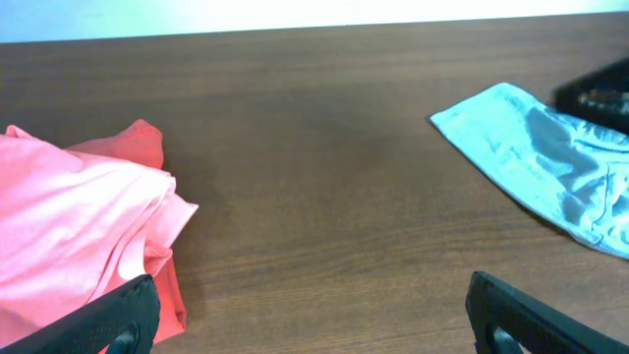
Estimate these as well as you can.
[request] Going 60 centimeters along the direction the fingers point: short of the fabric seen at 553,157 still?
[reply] No
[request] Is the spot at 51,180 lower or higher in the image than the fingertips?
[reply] Higher
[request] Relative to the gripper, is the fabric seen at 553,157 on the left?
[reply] No
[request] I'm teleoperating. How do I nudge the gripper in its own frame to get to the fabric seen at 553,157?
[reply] Right 30.5 centimeters / down 8.2 centimeters / forward 30.4 centimeters
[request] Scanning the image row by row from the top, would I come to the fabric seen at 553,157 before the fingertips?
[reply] Yes
